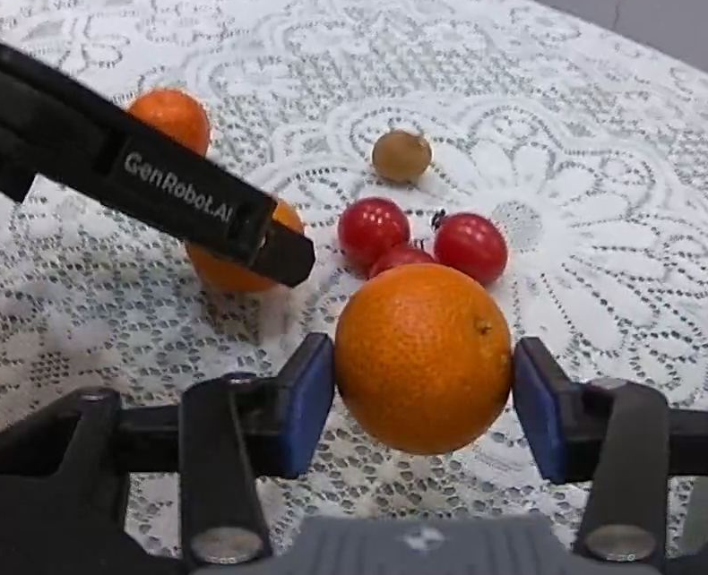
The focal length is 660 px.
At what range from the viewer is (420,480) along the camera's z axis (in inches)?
8.65

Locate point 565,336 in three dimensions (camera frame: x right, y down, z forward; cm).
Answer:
(8.7, 2.2, 26.9)

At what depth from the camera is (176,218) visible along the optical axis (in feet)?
0.496

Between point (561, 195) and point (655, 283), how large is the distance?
7.1 centimetres

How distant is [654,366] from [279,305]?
0.512 feet

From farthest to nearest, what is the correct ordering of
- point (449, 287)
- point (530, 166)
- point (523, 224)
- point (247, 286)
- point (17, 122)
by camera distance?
point (530, 166)
point (523, 224)
point (247, 286)
point (449, 287)
point (17, 122)

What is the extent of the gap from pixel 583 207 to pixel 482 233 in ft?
0.302

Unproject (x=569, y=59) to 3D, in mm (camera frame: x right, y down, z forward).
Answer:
(156, -164, 452)

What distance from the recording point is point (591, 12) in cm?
142.8

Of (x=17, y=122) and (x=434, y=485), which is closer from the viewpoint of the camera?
(x=17, y=122)

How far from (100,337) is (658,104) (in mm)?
385

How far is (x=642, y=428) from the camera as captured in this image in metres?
0.087

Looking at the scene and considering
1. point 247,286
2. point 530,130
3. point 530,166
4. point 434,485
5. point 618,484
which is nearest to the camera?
point 618,484

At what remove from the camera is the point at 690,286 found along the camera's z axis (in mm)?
297

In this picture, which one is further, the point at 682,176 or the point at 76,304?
the point at 682,176

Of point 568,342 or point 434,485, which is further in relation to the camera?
point 568,342

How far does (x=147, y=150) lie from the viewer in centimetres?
13.9

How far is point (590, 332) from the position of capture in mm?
271

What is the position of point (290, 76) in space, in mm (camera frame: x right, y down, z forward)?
(-40, -126, 391)

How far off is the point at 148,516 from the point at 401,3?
0.423 metres

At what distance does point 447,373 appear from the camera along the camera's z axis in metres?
0.136

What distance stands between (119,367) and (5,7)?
343 millimetres

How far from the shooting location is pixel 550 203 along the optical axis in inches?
12.92
